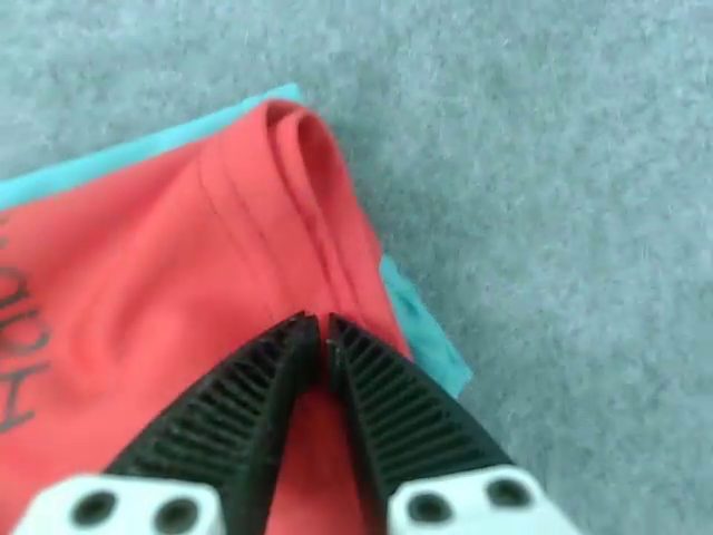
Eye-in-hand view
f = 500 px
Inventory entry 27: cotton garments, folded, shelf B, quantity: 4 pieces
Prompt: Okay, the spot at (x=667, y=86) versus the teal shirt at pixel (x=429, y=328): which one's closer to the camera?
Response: It looks like the teal shirt at pixel (x=429, y=328) is nearer.

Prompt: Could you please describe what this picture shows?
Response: A gripper with black ridged fingers is positioned over folded red fabric with dark lettering, which lies on a teal item upon a grey surface.

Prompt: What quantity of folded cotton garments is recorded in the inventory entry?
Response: 4 pieces

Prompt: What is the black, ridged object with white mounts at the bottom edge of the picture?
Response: A robotic gripper

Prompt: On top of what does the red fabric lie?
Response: The red fabric lies on top of a teal item that resembles cloth.

